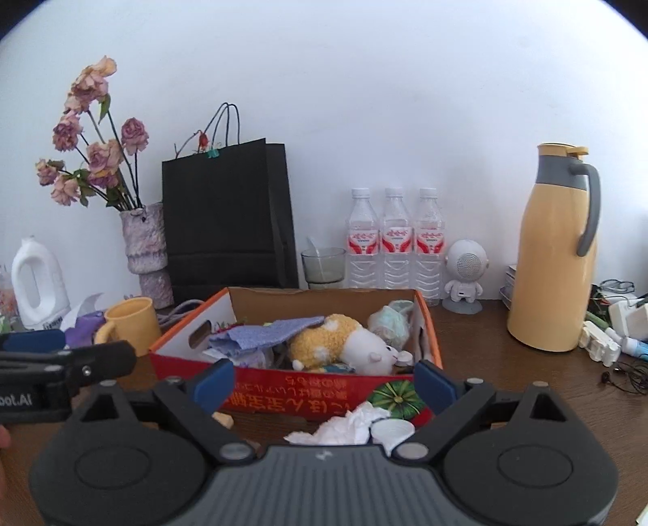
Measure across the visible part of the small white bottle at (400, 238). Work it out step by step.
Physical size ≈ 5.8 cm
Edge pixels: (381, 238), (412, 238)
Size in pixels = 412 - 381 = 31 px
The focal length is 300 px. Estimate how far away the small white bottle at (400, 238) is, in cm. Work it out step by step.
Distance from the camera = focal length * physical size / size in pixels = 300 * 5.8 / 31 = 56.1 cm
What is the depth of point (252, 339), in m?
0.339
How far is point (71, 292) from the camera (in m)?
0.840
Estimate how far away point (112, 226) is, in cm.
70.0
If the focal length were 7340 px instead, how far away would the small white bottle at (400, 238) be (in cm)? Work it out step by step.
Distance from the camera = focal length * physical size / size in pixels = 7340 * 5.8 / 31 = 1373.3 cm
